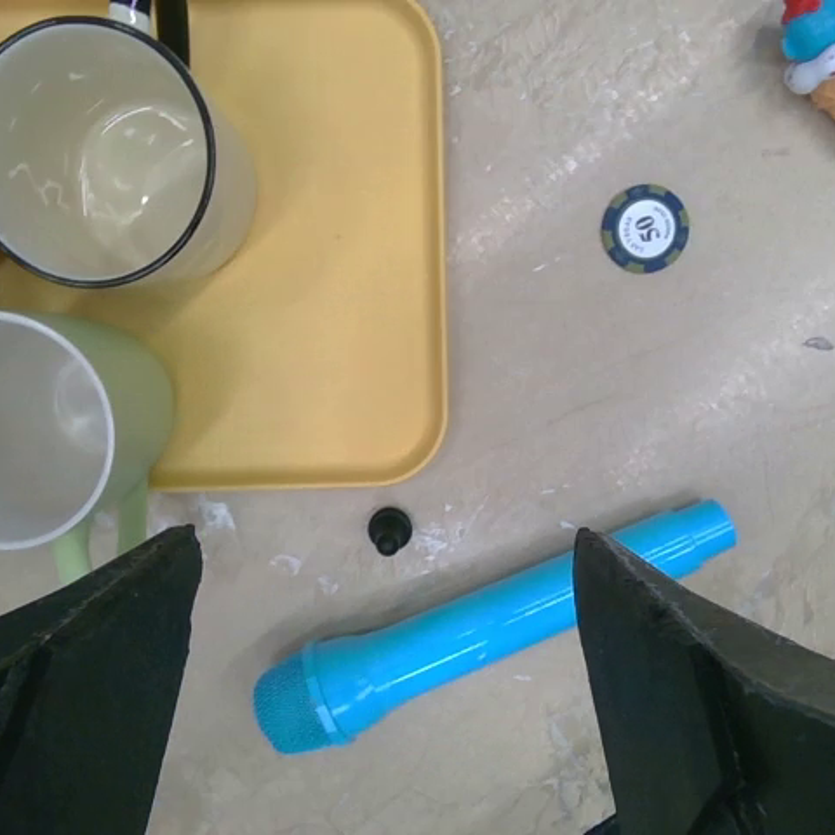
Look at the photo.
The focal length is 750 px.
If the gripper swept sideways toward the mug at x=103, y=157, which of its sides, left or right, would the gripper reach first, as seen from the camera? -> Right.
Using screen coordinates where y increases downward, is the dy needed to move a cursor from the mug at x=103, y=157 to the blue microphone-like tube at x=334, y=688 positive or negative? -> Positive.
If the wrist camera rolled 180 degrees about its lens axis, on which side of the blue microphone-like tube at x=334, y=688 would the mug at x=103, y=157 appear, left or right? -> Right.
